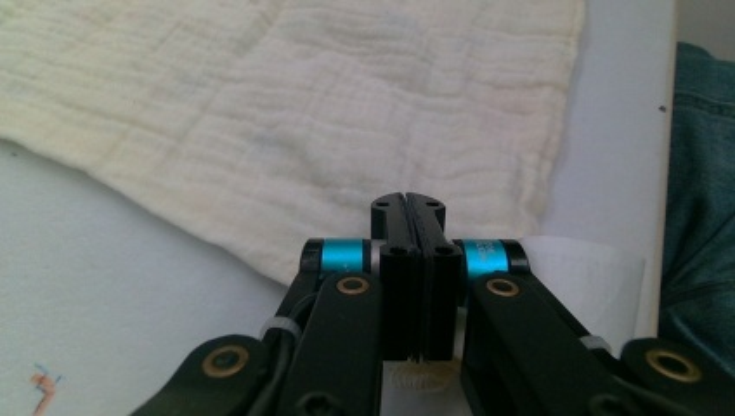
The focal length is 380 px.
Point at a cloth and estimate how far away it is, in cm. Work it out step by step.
Pixel: (255, 111)
Edge pixels: (14, 141), (559, 141)
Apparent size = 559 − 14 = 545 px
Real size ≈ 20.8 cm
Depth = focal length × real size ÷ apparent size = 380 × 20.8 ÷ 545 = 14.5 cm
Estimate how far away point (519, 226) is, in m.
0.11
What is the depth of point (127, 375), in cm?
10.3
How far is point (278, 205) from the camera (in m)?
0.13
